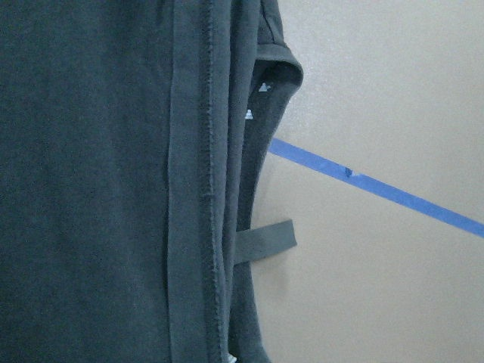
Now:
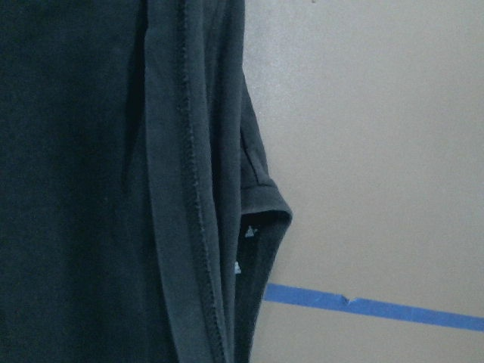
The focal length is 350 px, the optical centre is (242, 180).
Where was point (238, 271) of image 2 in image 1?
[250, 117]
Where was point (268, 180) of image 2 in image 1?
[282, 42]
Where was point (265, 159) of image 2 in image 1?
[282, 30]
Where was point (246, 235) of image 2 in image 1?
[260, 90]
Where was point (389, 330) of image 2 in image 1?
[391, 211]
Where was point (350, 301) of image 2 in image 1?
[354, 175]
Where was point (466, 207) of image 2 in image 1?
[472, 120]
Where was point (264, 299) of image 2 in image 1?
[272, 152]
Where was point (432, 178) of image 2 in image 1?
[439, 87]
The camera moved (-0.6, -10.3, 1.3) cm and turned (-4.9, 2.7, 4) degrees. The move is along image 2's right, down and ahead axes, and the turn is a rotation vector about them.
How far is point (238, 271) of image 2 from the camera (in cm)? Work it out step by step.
Same point in image 1: (250, 117)
Lens distortion: small
Without the rotation = (250, 117) rotated by (4.9, -2.7, -4) degrees = (228, 86)
Disparity in y = 86 - 271 = -185 px
Pixels from centre = 86 - 180 = -94 px
Depth = (focal length * move down - pixels from centre * move ahead) / disparity = (350 * (-10.3) - (-94) * 1.3) / (-185) = (-3605 - (-122.2)) / (-185) = -3482.8 / (-185) = 18.8 cm
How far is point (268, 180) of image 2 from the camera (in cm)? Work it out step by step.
Same point in image 1: (282, 42)
Lens distortion: small
Without the rotation = (282, 42) rotated by (4.9, -2.7, -4) degrees = (255, 5)
Disparity in y = 5 - 180 = -175 px
Pixels from centre = 5 - 180 = -175 px
Depth = (focal length * move down - pixels from centre * move ahead) / disparity = (350 * (-10.3) - (-175) * 1.3) / (-175) = (-3605 - (-227.5)) / (-175) = -3377.5 / (-175) = 19.3 cm
